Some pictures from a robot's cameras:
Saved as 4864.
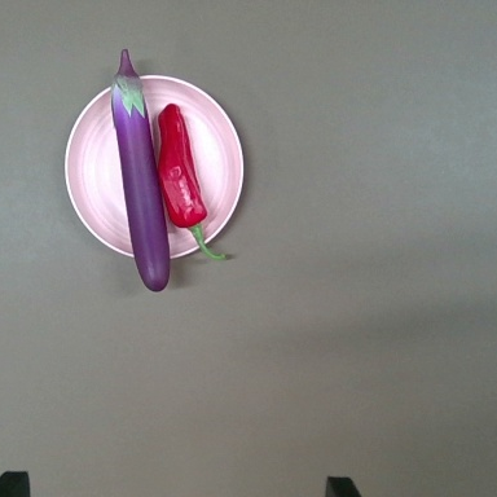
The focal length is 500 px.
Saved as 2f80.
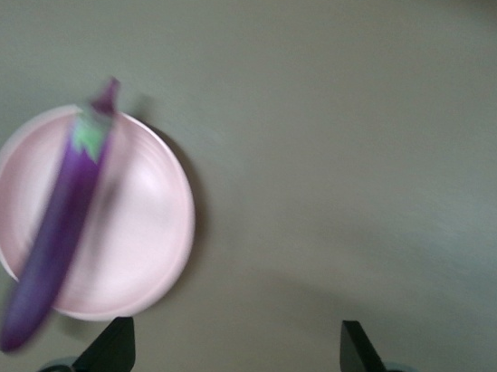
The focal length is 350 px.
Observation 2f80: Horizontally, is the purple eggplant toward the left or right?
left
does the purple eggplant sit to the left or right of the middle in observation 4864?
left
